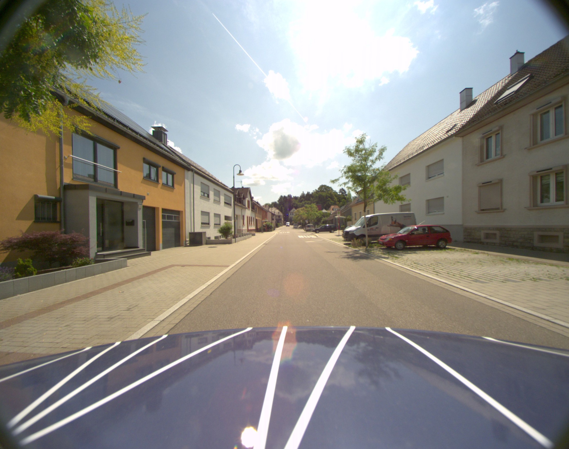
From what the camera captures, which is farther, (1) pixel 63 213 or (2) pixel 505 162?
(2) pixel 505 162

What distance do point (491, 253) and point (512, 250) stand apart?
1196 millimetres

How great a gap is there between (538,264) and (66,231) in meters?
17.9

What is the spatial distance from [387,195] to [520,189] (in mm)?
5933

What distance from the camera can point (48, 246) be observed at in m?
6.14

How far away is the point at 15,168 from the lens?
6.45m

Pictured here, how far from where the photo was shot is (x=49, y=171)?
7.36m

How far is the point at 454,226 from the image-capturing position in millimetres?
13939

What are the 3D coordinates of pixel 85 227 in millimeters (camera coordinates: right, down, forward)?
(-7667, 10, 7664)

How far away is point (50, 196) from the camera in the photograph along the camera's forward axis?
7368 mm

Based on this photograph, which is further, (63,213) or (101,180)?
(101,180)

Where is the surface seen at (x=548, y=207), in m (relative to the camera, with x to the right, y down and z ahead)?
(11.89, -0.88, 9.02)

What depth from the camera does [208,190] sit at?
70.3 feet

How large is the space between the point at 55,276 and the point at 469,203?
66.7 feet

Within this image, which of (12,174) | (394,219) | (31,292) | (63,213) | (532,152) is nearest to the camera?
(31,292)

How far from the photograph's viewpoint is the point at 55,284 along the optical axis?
5.08 m

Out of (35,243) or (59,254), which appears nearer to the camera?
(35,243)

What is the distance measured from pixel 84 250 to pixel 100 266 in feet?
4.15

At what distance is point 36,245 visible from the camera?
606cm

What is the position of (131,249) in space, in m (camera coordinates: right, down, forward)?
(-7.79, 1.17, 10.07)

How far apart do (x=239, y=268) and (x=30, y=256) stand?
6.96 metres

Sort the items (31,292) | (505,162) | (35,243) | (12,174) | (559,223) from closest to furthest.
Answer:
(31,292) → (35,243) → (12,174) → (559,223) → (505,162)

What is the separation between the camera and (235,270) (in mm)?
7719
